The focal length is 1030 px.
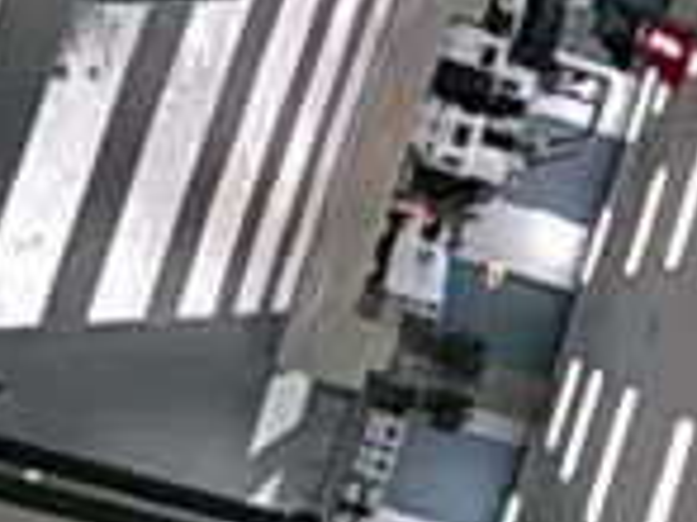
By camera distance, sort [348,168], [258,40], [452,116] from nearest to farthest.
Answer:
1. [258,40]
2. [348,168]
3. [452,116]

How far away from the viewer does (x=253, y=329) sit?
5613 millimetres

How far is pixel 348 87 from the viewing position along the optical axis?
6.025 metres

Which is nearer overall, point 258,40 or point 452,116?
point 258,40

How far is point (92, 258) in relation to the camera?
3.190m

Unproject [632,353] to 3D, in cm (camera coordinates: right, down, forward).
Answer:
(246.7, 81.1, 869.7)

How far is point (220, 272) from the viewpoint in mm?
4620

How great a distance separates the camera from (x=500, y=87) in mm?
9574

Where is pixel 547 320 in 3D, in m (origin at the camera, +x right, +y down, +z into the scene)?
(2.593, 0.776, 13.239)

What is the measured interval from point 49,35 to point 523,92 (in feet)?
25.062

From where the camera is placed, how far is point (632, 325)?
29.916ft

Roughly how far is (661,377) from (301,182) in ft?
11.163

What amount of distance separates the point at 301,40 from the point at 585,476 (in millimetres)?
5655

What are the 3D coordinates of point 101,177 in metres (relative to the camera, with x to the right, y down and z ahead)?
(-0.644, -0.224, 3.067)

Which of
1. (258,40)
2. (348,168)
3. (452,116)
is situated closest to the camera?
(258,40)

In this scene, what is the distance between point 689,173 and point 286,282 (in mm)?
4327

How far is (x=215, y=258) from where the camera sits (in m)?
4.489

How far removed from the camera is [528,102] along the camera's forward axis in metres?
9.733

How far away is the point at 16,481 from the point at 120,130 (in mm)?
1061

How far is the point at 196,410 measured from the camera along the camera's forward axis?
4984 millimetres

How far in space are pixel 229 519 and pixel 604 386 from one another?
7473 mm
